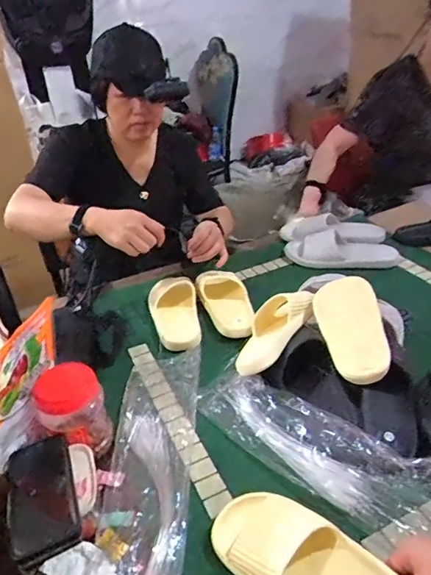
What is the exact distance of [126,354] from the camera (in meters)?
0.920

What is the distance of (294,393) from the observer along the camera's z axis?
2.358 ft

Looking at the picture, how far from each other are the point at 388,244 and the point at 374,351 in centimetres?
53.2

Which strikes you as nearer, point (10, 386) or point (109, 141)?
point (10, 386)

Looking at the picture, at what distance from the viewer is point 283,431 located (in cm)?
67.7

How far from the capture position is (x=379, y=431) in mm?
666

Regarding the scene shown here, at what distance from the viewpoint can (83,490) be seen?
0.581m

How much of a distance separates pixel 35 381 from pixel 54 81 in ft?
7.550

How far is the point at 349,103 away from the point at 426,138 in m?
0.978

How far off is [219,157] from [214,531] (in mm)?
2387

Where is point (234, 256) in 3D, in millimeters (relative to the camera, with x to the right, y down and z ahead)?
(51, -82, 1207)

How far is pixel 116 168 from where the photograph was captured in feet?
4.012

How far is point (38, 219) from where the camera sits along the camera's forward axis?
0.976 metres

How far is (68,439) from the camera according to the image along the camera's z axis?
662 mm

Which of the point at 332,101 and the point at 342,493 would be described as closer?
the point at 342,493

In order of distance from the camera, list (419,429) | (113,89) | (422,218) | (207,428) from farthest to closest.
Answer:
(422,218)
(113,89)
(207,428)
(419,429)

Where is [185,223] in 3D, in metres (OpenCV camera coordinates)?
(-0.087, -0.189, 1.343)

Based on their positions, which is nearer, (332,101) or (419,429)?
(419,429)

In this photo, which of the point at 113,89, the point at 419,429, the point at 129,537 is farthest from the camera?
the point at 113,89

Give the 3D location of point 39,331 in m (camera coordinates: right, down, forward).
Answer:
(-0.253, 0.063, 0.658)

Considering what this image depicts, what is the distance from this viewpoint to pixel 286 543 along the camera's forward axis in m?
0.537

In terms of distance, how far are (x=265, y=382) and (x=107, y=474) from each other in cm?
28.2

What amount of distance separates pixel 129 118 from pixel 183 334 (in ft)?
1.869
